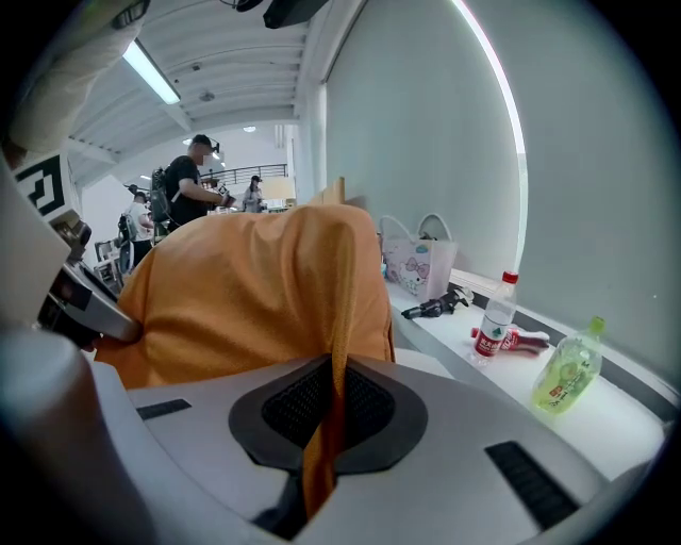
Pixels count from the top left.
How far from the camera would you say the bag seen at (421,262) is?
Depth: 574 millimeters.
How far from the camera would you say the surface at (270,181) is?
Depth: 3094 millimeters.
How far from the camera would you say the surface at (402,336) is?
Depth: 544 millimeters.
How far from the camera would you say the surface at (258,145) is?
Depth: 3187 millimeters.
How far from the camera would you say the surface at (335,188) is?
Depth: 1038 millimeters.
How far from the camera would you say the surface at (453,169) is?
Depth: 484 millimeters.
